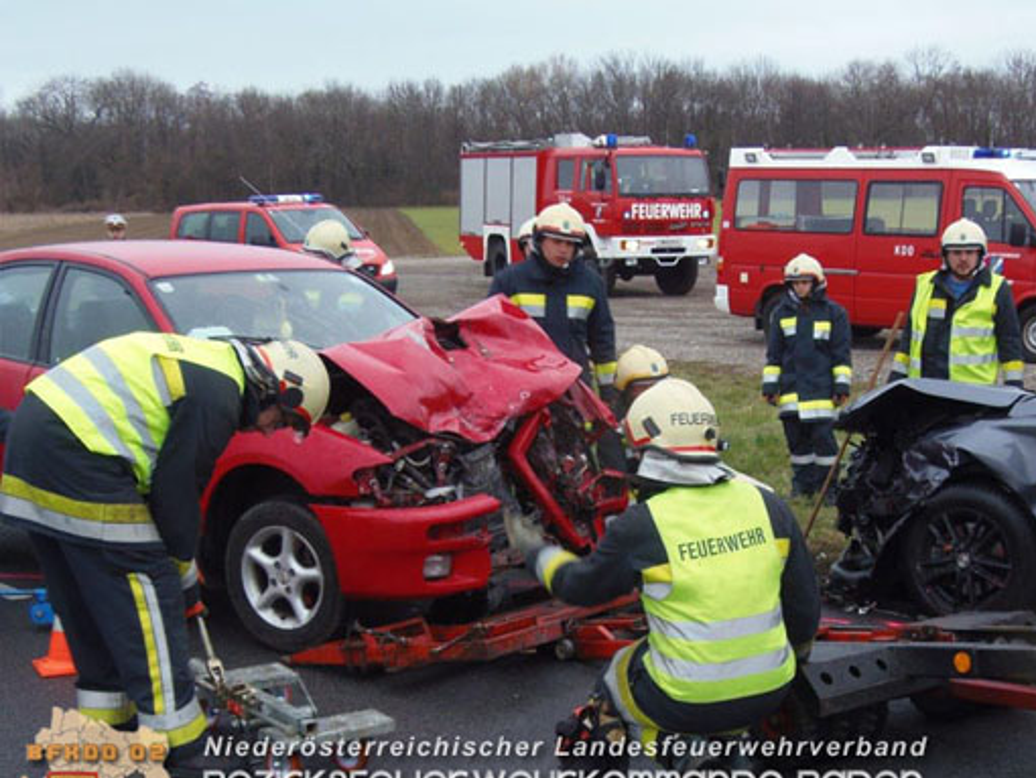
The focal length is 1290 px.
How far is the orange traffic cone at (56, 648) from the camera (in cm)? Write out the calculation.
Opposite edges: (55, 616), (73, 676)
Real span: about 27.0 cm
Span in the image = sqrt((73 - 55)^2 + (676 - 616)^2) = 63 px
Distance = focal length * real span / span in the image = 1290 * 27.0 / 63 = 552.9 cm
